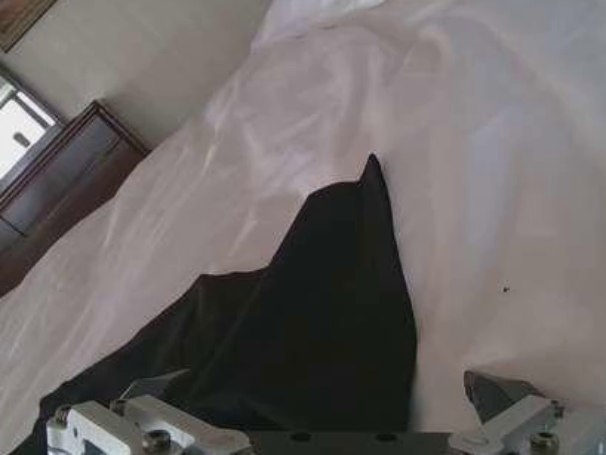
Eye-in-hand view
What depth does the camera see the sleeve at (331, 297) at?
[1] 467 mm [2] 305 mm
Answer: 2
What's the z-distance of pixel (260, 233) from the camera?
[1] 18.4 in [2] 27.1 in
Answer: 1
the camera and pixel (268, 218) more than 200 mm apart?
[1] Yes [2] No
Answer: 1
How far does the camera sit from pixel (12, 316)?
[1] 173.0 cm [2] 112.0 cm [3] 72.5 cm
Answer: 2
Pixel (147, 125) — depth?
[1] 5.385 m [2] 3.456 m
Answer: 2
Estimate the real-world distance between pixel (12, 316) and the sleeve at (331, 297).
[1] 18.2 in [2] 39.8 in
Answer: 2
